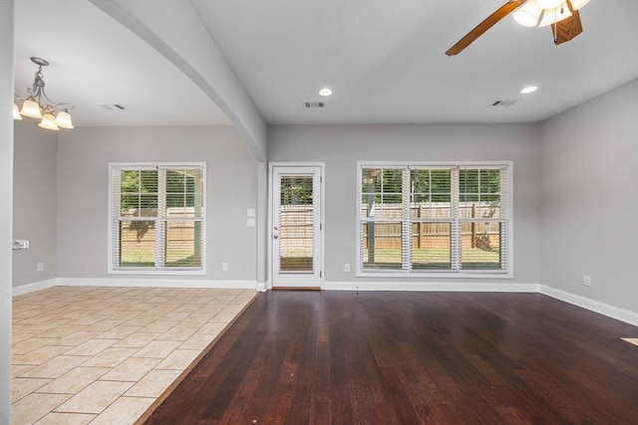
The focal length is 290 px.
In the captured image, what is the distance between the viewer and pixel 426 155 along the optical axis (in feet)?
15.9

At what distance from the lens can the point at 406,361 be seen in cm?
243

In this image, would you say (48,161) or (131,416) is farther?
(48,161)

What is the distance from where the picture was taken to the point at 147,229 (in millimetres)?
5074

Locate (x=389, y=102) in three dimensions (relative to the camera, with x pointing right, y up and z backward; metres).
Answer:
(0.95, 1.49, -3.93)

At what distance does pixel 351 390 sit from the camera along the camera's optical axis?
6.63ft

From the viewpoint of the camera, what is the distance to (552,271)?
176 inches

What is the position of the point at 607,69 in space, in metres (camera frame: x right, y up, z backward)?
(3.01, 1.50, -3.05)

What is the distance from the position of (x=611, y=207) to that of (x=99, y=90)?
254 inches

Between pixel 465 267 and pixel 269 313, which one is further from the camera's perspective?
pixel 465 267

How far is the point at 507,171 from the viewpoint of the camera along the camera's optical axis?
4.80m

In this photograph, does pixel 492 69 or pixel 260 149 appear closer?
pixel 492 69

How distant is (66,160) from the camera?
16.6 ft

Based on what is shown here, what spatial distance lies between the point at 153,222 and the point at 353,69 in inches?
164

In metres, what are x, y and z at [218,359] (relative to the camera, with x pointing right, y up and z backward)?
(-0.84, -1.24, -2.46)

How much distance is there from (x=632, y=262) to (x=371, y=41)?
3837 millimetres

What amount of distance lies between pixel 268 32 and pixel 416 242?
12.3ft

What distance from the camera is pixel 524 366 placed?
2.36 meters

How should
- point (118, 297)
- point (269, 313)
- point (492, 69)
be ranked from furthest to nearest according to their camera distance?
1. point (118, 297)
2. point (269, 313)
3. point (492, 69)

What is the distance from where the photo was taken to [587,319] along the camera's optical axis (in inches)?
135

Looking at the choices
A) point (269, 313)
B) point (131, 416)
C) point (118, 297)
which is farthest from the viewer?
point (118, 297)

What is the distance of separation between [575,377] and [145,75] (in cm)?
481

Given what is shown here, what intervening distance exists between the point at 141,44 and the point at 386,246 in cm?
410
